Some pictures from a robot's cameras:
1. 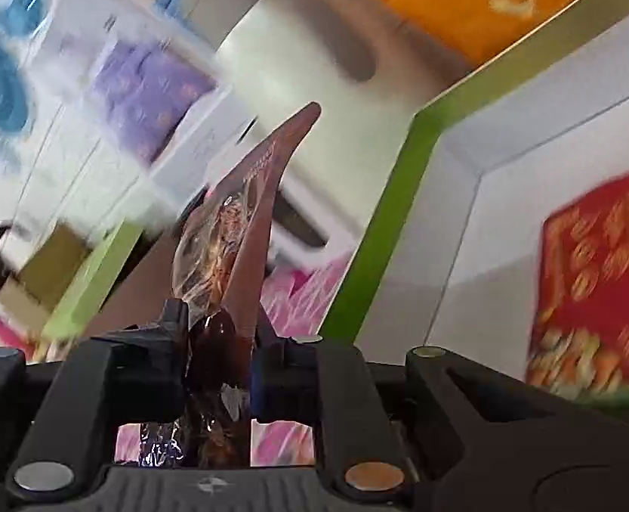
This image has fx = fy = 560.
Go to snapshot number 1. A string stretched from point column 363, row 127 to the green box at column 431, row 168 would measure 5.4 cm.
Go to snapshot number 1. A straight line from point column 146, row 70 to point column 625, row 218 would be 49.2 cm long.
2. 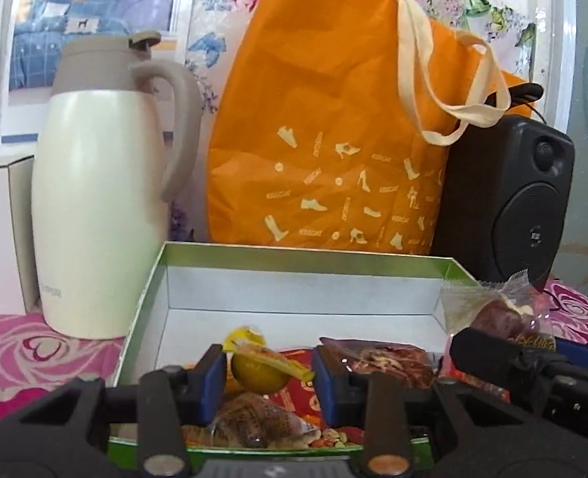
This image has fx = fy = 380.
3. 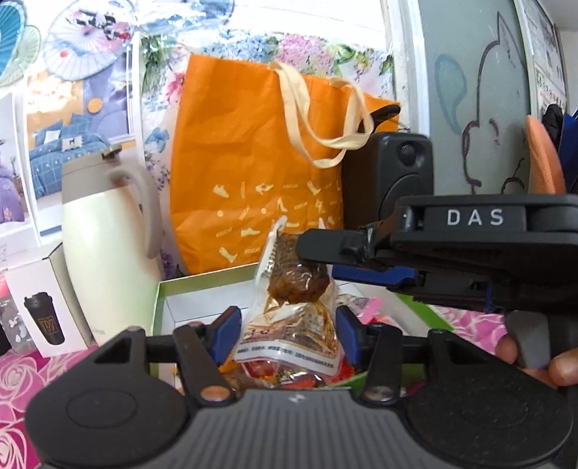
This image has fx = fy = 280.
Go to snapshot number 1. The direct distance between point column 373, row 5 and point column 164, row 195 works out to 41.2 cm.
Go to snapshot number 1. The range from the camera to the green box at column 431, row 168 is 34.6 cm.
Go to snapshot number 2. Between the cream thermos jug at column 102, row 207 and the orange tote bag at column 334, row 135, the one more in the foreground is the cream thermos jug.
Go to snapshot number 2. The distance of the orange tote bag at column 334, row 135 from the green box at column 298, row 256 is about 11.5 cm.
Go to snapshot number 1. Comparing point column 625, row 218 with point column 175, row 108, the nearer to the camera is point column 625, row 218.
